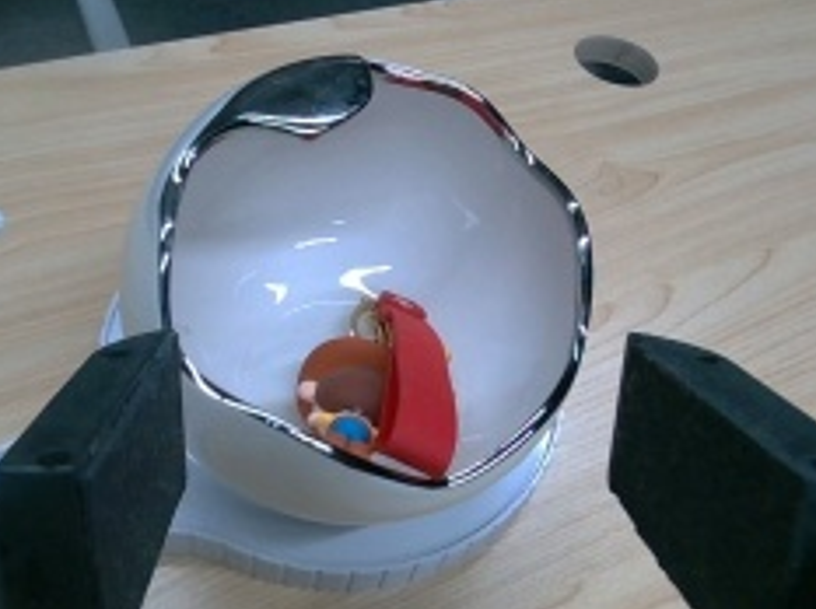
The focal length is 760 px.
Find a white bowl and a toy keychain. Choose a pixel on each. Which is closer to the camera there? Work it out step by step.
White bowl: pixel (348, 187), depth ≈ 25.4 cm
Toy keychain: pixel (372, 390), depth ≈ 21.4 cm
Depths: 21.4 < 25.4
Closer: toy keychain
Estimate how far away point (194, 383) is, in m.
0.18
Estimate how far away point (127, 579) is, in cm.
7.9
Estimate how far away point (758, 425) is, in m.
0.08
